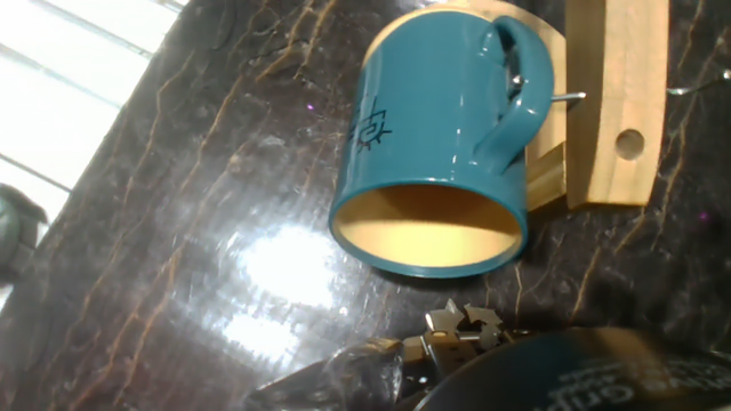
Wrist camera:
- the camera and the surface at [472, 127] more than 0.4 meters apart?
- Nope.
- From this vantage point, how far off is the surface at [13, 344] (metres)?
- About 0.351 meters.
- Give me the direct distance from the surface at [13, 344] to the surface at [672, 303]. In metres, please.
- About 0.462 meters.
- Hey, which is nearer the camera, the surface at [216, 50] or the surface at [434, 210]?
- The surface at [434, 210].
- What's the distance from my viewpoint to the surface at [707, 268] (metres)?
- About 0.381 meters.
- Please report the distance between the lens and the surface at [230, 393]. In metres, please.
- About 0.351 meters.
